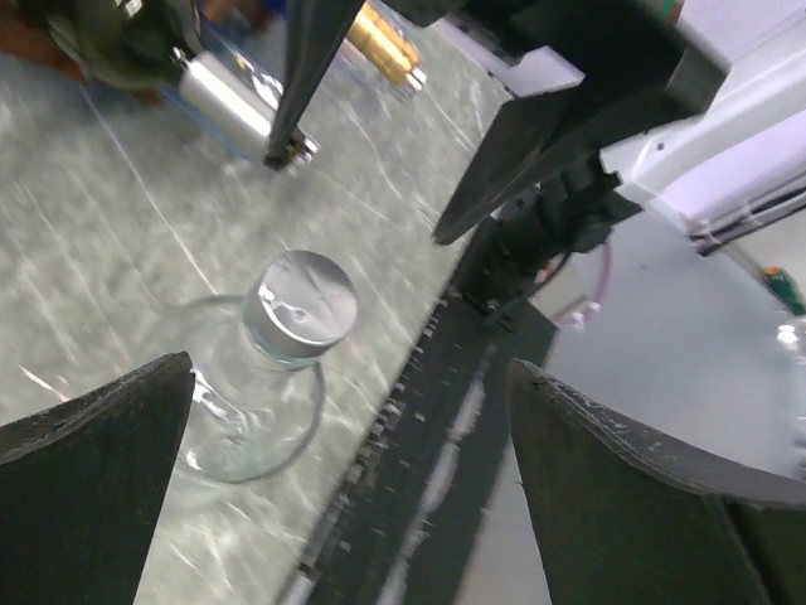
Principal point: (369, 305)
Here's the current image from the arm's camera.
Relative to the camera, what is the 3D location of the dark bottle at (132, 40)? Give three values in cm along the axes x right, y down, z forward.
(-12.2, -13.6, 27.8)
